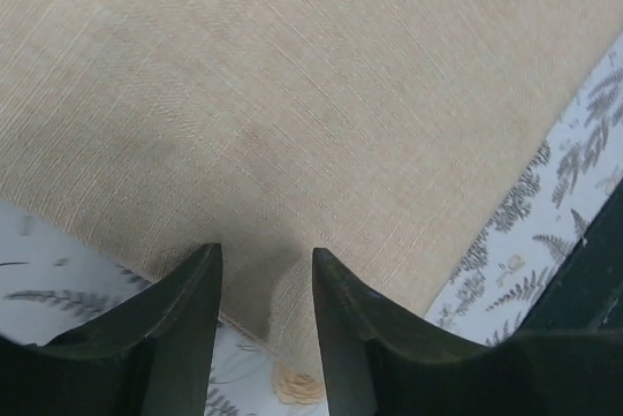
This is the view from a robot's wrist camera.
- distance, fingertips to the cloth at (273, 90): 5 centimetres
